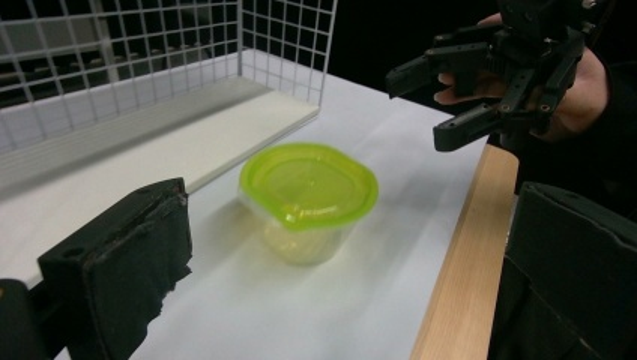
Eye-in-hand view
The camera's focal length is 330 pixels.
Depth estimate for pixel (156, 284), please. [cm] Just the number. 7.4
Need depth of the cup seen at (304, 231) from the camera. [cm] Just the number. 21.2
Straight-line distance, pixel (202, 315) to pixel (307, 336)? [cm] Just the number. 7.2
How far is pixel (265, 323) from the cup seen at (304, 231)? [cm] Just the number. 6.9
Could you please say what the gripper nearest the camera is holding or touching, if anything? The gripper nearest the camera isn't holding anything, as its jaws are open.
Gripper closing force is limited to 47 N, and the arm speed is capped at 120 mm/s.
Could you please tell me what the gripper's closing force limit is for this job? The gripper's closing force is limited to 47 N.
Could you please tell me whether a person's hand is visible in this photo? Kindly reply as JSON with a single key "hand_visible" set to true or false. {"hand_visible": true}
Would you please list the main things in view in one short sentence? I can see a clear container with a green lid, a white table with a wooden edge, a white wire grid, a pale flat board, black gripper jaws, and a hand by another black gripper.
